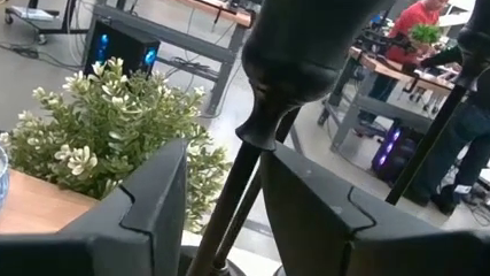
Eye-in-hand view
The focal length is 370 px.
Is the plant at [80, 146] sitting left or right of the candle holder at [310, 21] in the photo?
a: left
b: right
a

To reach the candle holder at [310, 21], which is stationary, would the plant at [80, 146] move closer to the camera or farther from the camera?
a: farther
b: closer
b

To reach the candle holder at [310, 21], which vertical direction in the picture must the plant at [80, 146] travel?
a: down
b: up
b

